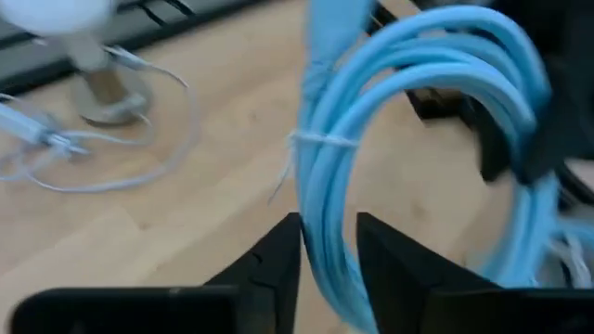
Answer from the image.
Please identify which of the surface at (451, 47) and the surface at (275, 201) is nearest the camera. surface at (451, 47)
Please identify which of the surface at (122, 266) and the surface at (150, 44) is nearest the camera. surface at (122, 266)
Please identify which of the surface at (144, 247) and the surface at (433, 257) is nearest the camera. surface at (433, 257)
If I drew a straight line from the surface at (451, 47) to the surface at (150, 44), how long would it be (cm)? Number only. 50.4
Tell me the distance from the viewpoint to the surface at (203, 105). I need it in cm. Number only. 45.7
